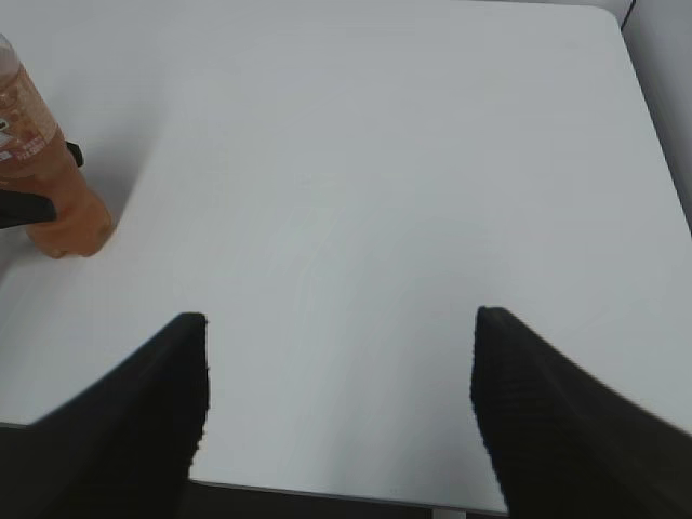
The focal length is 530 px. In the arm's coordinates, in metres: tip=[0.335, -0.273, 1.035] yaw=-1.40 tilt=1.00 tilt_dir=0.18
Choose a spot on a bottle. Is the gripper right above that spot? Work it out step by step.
Bottle: at (53, 196)
Spot straight below the gripper: (342, 509)
Gap right in the image ≈ -0.216 m
Gap up in the image ≈ 0.210 m
Image right, in the arm's axes = (cos(yaw), sin(yaw)) = (cos(-1.40), sin(-1.40)) = (0.170, -0.985)
Image up, in the arm's axes = (-sin(yaw), cos(yaw)) = (0.985, 0.170)
Move = gap right · image right + gap up · image up = -0.216 · (0.170, -0.985) + 0.210 · (0.985, 0.170) = (0.170, 0.248) m
Target = tip + move = (0.335, -0.273) + (0.170, 0.248) = (0.505, -0.025) m
Distance to move = √(0.170² + 0.248²) = 0.301 m
Lined up (within 0.02 m)? 0.301 ≥ 0.02, so no
